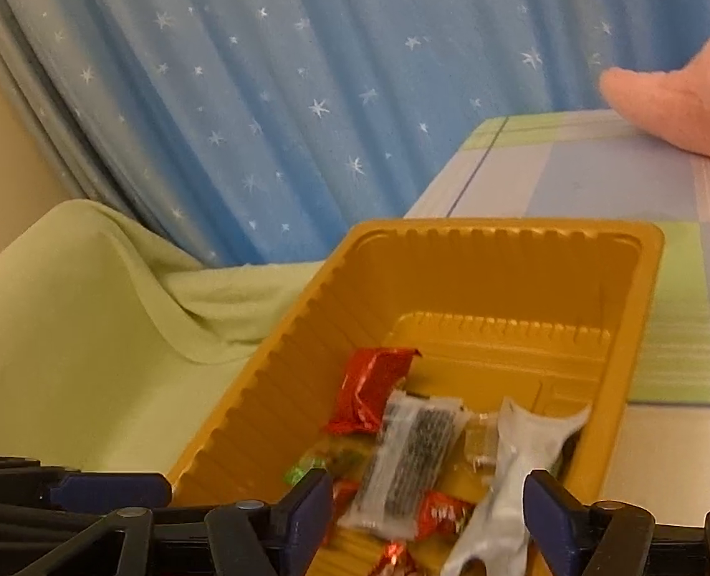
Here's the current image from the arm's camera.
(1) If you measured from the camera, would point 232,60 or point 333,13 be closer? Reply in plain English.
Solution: That would be point 333,13.
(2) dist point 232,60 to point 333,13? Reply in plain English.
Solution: Around 25.8 cm, point to point.
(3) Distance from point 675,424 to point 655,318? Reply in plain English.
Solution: It's about 8.2 cm.
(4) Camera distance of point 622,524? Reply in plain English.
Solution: Depth: 7.8 cm.
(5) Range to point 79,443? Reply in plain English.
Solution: Somewhere near 97.7 cm.
